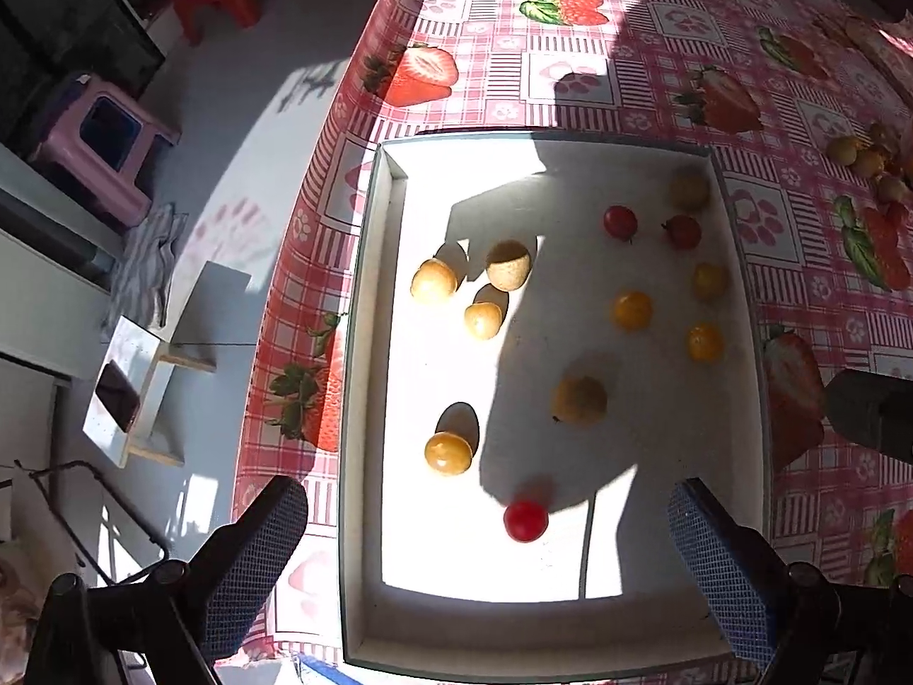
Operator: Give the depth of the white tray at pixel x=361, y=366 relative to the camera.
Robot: About 0.223 m.
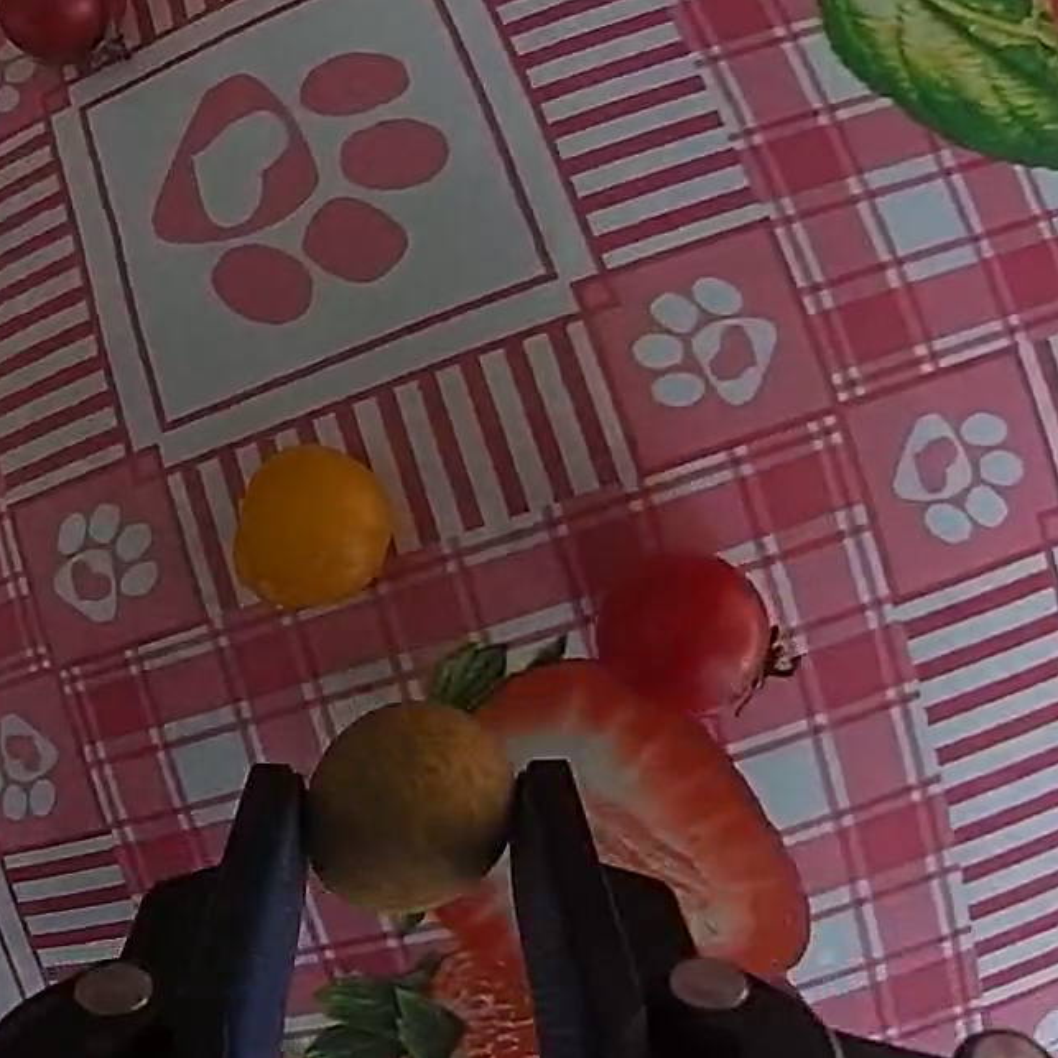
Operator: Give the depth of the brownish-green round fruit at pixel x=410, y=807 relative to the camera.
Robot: About 0.111 m.
